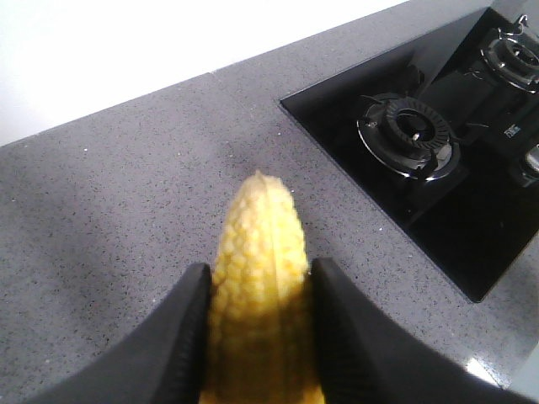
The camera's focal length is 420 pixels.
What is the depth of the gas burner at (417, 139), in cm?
65.9
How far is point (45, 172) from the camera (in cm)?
49.7
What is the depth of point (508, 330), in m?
0.522
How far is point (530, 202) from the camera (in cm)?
65.1
